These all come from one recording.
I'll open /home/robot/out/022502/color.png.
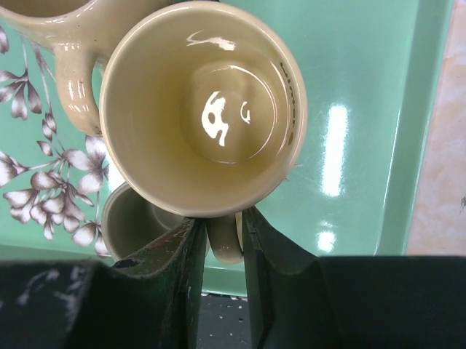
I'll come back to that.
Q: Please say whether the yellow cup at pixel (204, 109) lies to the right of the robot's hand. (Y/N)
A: N
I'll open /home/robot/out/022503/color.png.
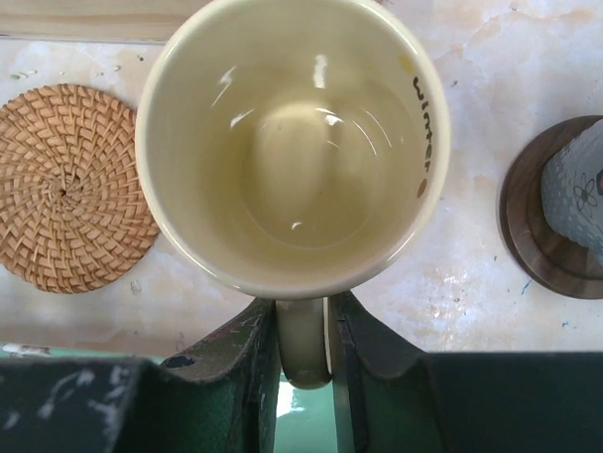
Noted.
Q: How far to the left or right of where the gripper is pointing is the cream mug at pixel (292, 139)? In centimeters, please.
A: It's 0.5 centimetres left.
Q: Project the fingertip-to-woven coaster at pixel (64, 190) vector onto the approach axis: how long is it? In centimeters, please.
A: Roughly 6.9 centimetres ahead of the tips.
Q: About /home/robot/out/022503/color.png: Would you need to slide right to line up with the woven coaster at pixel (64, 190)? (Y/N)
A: N
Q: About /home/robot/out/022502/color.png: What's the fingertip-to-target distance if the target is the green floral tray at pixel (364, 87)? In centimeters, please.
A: Something like 12.6 centimetres.
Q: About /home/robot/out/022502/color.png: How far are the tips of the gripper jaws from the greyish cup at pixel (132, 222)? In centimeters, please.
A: 7.2 centimetres from the fingertips.
